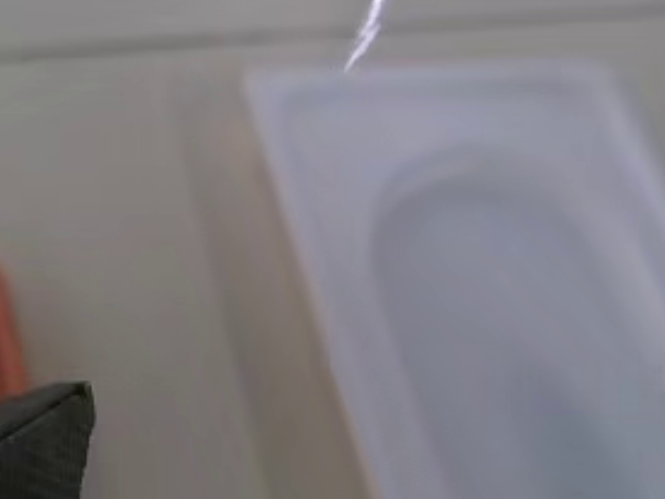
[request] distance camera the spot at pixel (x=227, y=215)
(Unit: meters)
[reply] Approx. 0.196 m.
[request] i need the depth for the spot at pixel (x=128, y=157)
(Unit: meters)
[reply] Approx. 0.199 m.
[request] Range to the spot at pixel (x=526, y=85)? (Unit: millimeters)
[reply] Approx. 238 mm.
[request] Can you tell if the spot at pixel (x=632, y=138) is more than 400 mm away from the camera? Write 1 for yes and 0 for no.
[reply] 0
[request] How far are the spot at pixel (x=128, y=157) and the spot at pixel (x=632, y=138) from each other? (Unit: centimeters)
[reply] Approx. 12.1 cm.
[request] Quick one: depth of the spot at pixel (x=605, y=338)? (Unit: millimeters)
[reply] Approx. 198 mm.
